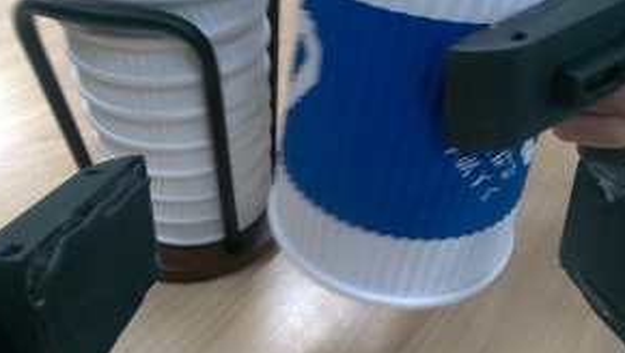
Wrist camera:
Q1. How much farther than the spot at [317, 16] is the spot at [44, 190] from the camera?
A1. 16.7 centimeters farther.

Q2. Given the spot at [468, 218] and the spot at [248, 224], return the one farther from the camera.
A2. It would be the spot at [248, 224].

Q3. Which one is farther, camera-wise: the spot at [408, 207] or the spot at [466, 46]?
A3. It's the spot at [408, 207].

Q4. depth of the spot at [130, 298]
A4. I'd say 10.0 centimeters.

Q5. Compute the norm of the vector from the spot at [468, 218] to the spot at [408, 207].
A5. Around 1.4 centimeters, point to point.

